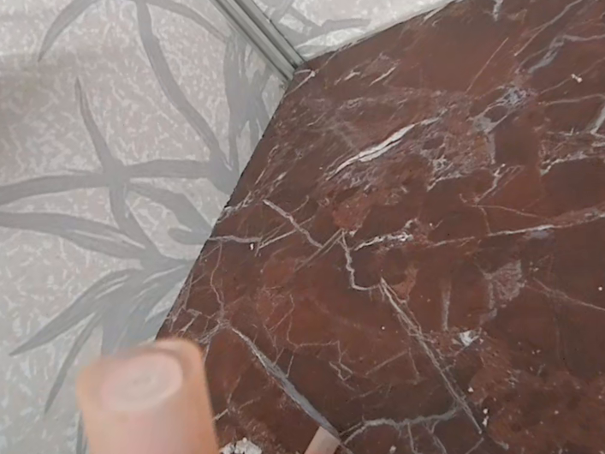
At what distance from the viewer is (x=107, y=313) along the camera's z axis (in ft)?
2.202

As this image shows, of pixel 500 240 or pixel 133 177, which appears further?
pixel 133 177

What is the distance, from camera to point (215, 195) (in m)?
0.779

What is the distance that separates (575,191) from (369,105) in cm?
26.7

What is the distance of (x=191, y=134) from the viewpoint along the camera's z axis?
2.480 ft

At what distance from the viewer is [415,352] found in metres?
0.402

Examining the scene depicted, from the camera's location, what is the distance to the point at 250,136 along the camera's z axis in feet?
2.694

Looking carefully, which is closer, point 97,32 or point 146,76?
point 97,32

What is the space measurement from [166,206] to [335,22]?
0.321m

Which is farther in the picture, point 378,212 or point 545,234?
point 378,212

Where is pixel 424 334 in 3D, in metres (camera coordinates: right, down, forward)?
(0.077, 0.066, 0.407)

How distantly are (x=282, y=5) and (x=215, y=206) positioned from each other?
274mm

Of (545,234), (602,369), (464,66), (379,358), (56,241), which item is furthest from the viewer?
(56,241)

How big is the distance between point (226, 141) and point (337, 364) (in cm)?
43.0

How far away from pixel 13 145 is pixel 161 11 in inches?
10.25

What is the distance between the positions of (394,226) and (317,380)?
0.132 metres

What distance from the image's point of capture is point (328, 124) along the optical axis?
65.8 cm

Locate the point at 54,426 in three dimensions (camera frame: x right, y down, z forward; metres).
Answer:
(-0.281, 0.208, 0.626)

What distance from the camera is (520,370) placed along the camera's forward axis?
35.0cm

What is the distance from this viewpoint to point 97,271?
664mm

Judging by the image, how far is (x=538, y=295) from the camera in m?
0.370

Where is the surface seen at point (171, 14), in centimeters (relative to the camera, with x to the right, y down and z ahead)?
(-17.9, -26.5, 74.0)

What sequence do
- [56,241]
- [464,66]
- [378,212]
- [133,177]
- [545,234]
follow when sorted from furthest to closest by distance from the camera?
[133,177]
[56,241]
[464,66]
[378,212]
[545,234]
